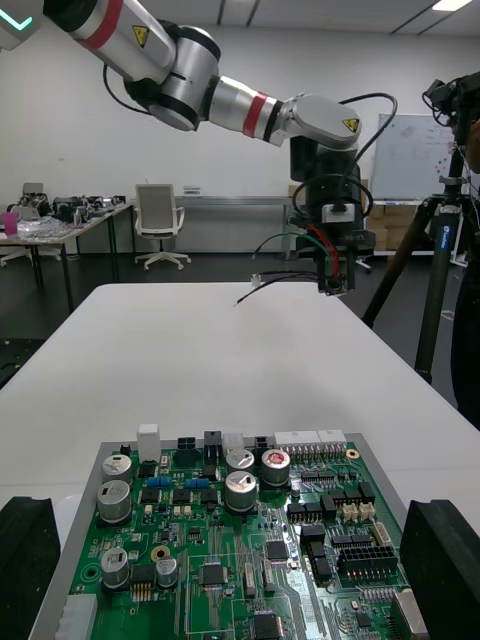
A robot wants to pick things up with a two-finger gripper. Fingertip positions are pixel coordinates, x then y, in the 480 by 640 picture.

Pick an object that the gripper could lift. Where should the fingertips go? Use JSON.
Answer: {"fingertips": [[78, 519], [150, 499]]}

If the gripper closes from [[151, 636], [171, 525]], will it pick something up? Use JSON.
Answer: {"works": true}

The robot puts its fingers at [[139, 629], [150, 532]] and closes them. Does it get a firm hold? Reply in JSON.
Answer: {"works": true}

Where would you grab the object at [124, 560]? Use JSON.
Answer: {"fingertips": [[128, 615], [138, 537]]}

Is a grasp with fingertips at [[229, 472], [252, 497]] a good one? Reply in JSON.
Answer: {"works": false, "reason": "too_narrow"}

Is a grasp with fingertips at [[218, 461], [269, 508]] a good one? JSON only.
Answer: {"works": true}

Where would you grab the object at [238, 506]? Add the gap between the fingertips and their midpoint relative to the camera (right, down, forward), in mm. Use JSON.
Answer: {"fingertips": [[211, 451], [308, 504]], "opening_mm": 73, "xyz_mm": [14, 97, 246]}

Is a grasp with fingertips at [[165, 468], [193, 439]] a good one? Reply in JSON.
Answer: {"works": false, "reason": "blocked"}

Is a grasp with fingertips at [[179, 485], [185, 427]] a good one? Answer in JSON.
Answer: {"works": true}

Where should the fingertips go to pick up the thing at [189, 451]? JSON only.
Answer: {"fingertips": [[185, 481], [186, 430]]}

